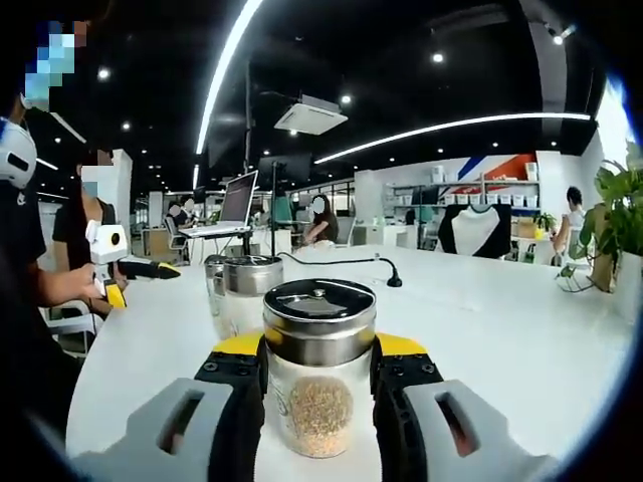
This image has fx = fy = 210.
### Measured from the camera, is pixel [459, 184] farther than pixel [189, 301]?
Yes

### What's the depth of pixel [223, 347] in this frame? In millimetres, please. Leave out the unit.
82

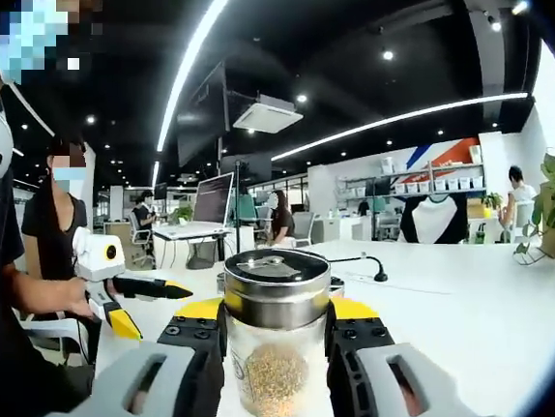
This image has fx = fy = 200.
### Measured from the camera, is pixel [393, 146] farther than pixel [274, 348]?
Yes

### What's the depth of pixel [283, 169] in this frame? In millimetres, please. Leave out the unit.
5943

